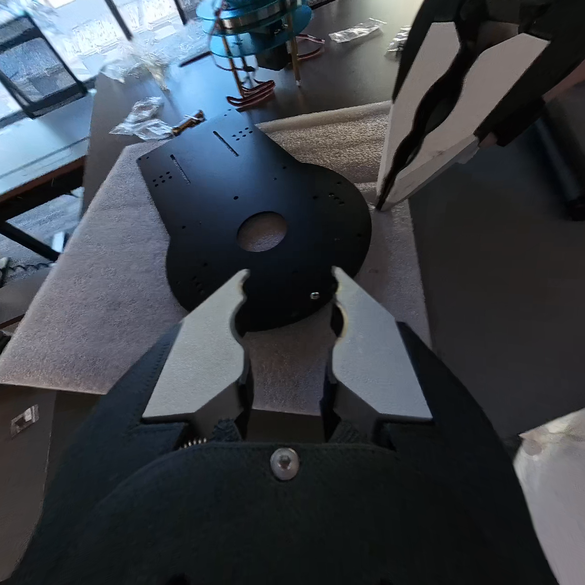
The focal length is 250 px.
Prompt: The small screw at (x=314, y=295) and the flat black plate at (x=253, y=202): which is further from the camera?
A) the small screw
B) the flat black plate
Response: B

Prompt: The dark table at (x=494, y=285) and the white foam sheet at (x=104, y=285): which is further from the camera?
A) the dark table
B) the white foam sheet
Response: B

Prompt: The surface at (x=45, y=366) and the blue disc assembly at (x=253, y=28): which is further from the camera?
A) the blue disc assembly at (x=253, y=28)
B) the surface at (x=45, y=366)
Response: A

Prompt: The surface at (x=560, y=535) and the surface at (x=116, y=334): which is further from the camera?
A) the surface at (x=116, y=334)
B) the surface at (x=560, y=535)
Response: A

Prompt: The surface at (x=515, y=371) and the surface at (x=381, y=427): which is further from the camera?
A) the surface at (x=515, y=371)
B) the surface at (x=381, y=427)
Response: A

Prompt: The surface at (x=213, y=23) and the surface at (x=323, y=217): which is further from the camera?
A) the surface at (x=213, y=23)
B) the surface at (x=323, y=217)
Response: A

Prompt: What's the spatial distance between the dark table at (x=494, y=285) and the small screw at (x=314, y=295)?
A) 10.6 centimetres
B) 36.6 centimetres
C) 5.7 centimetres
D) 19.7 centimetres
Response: A

